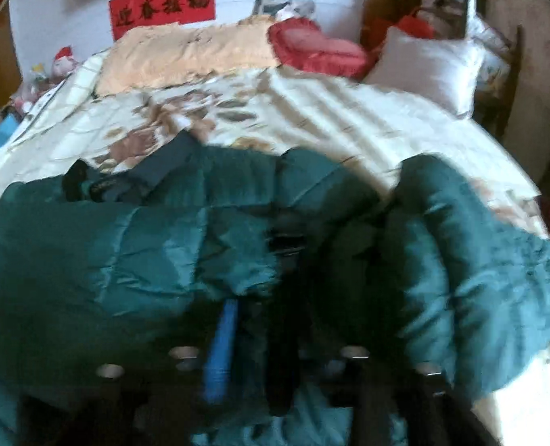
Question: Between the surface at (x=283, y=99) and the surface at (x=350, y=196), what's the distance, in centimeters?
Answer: Around 26.6 centimeters, point to point.

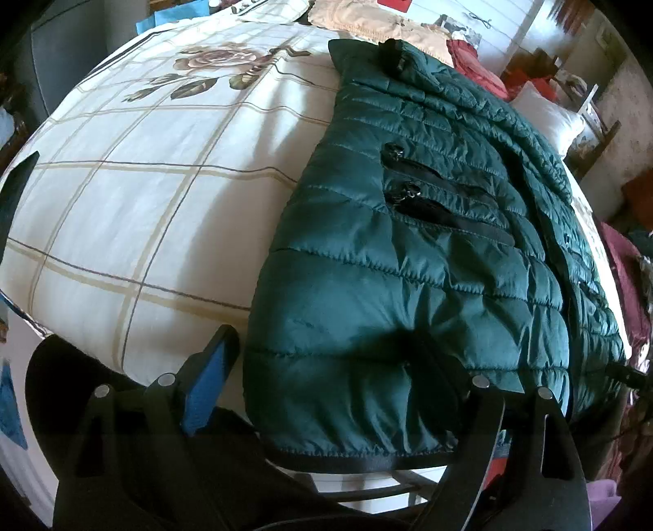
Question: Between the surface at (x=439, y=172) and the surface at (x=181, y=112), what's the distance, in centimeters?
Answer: Around 25.0 centimeters, point to point.

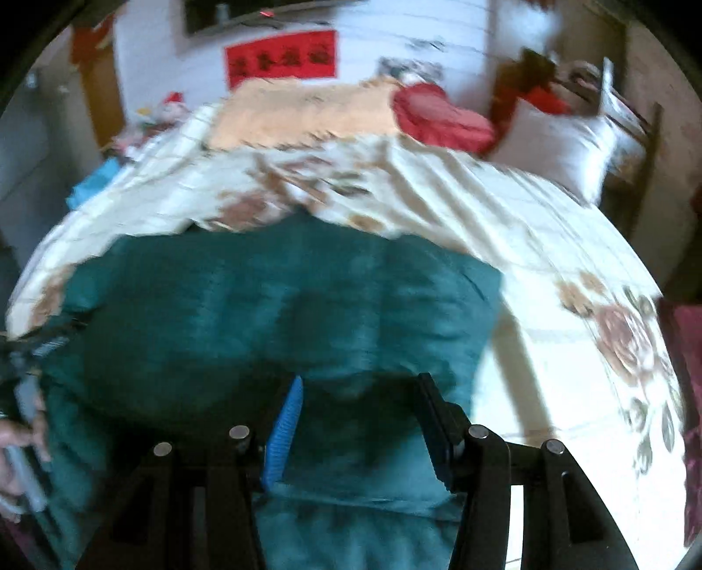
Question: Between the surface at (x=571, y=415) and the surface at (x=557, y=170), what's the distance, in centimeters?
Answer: Around 61.6 centimeters, point to point.

